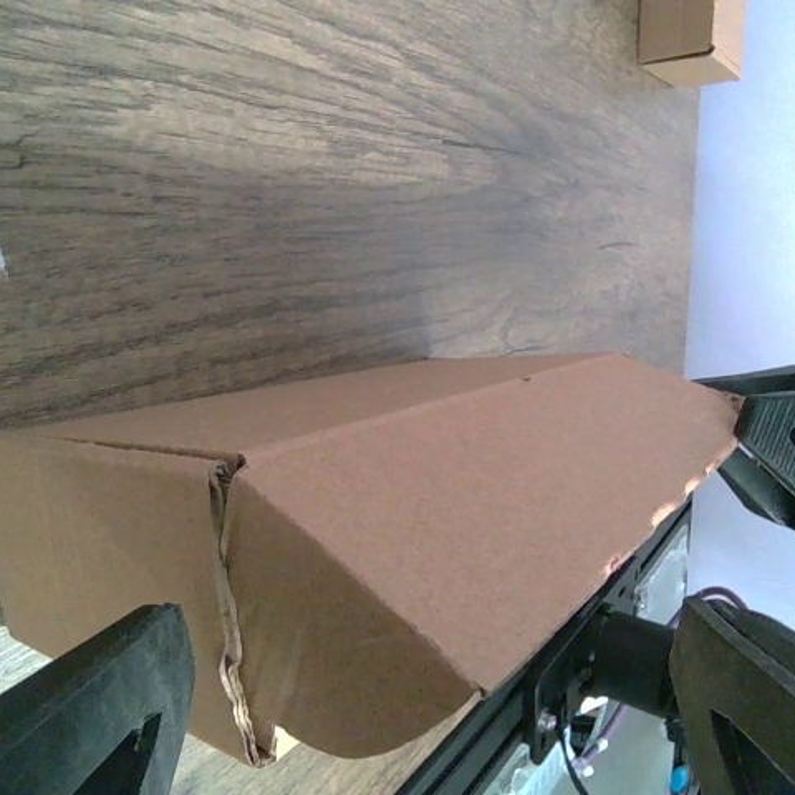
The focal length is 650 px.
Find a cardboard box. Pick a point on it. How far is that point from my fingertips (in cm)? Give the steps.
Where the fingertips would meet: pixel (433, 639), depth ~ 9.5 cm
Cardboard box: pixel (373, 539), depth ~ 9.7 cm
Forward = object depth - fingertip depth = 9.7 - 9.5 = 0.2 cm
Right of the fingertips ~ -0.9 cm
Down from the fingertips ~ -1.4 cm
Straight-line distance = sqrt(forward**2 + right**2 + down**2) = sqrt(0.2**2 + (-0.9)**2 + (-1.4)**2) = 1.7 cm
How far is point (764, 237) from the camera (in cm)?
63.6
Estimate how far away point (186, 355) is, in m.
0.192
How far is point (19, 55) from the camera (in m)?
0.148
